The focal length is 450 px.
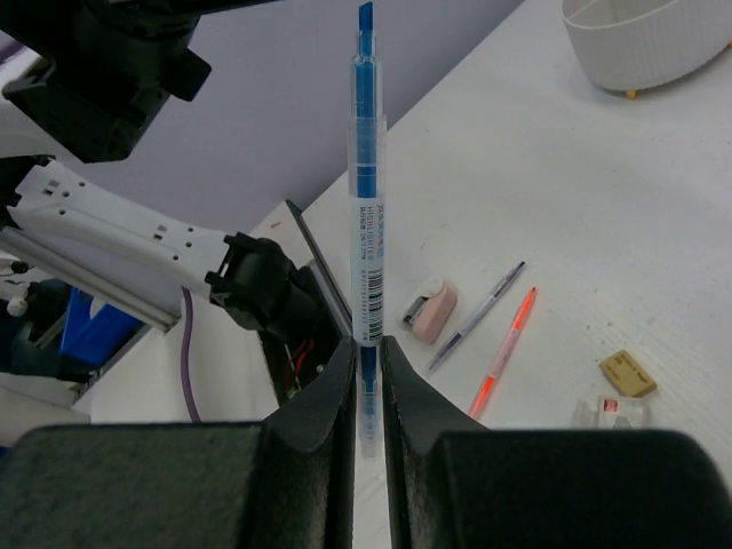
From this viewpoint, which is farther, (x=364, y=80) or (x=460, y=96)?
(x=460, y=96)

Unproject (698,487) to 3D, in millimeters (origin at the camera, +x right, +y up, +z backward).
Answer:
(22, -14, -31)

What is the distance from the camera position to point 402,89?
74.2 cm

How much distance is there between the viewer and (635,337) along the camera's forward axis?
1.113 feet

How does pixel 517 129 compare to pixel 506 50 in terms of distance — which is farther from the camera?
pixel 506 50

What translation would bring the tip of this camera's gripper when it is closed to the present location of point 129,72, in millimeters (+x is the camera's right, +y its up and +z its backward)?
(-126, 127, -82)

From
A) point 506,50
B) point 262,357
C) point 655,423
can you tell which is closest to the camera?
point 655,423

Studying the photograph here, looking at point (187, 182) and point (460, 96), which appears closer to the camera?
point (460, 96)

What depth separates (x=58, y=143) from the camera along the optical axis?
27.3 cm

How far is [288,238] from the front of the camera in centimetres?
70.7

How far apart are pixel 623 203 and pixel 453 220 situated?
7.09 inches

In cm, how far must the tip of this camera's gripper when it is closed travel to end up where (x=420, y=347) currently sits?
31.4

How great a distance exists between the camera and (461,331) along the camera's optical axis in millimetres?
429

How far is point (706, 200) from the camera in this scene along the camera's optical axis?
1.185ft

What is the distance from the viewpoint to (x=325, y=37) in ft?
2.153

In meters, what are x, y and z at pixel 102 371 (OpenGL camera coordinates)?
(-0.542, -0.178, -0.885)

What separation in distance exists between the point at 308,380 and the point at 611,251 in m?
0.333

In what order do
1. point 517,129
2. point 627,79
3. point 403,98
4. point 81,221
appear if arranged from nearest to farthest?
1. point 81,221
2. point 627,79
3. point 517,129
4. point 403,98

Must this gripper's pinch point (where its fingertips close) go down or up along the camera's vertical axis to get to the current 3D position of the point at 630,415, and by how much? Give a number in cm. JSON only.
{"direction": "down", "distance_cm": 7.3}

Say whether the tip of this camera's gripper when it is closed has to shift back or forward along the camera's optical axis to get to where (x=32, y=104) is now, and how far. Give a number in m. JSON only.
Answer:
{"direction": "forward", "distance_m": 0.080}

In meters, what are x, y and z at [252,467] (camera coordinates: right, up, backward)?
(-0.009, -0.013, -0.032)

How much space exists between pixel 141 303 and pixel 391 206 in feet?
1.525

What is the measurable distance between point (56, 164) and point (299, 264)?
31.5cm

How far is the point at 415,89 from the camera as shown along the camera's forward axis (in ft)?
2.465

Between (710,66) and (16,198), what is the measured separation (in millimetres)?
648

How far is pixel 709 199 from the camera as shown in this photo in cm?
36.0

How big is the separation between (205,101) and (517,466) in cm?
72.0
